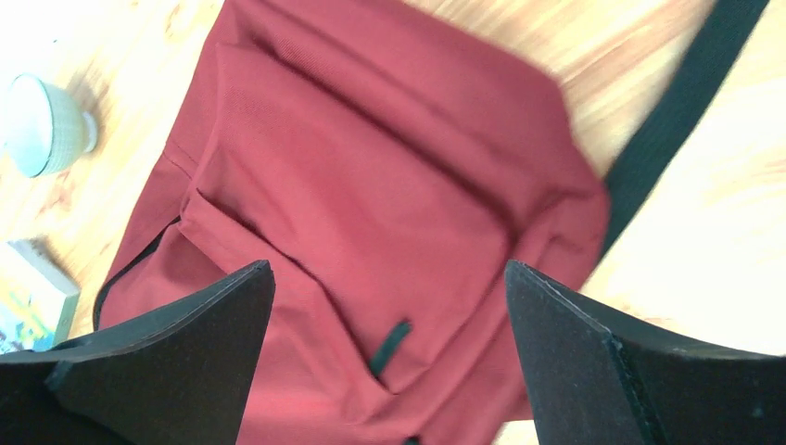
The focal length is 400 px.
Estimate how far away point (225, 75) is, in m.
0.298
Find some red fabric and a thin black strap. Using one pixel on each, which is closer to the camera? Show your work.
Red fabric: pixel (372, 164), depth ≈ 26.2 cm
Thin black strap: pixel (662, 134), depth ≈ 21.4 cm
Comparison: 21.4 < 26.2
Answer: thin black strap
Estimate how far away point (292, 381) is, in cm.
31.5
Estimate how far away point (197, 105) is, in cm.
34.1
